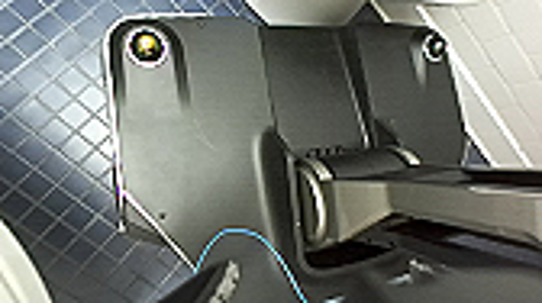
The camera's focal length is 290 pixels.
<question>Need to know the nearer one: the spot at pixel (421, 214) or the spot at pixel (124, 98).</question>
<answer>The spot at pixel (421, 214)</answer>
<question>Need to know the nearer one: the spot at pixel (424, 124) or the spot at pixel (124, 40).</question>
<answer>The spot at pixel (124, 40)</answer>
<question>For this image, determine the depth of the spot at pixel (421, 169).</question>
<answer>Approximately 35.8cm</answer>
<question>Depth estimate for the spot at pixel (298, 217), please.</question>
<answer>Approximately 40.3cm</answer>
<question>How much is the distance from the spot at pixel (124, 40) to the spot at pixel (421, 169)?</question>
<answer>Approximately 41.8cm</answer>
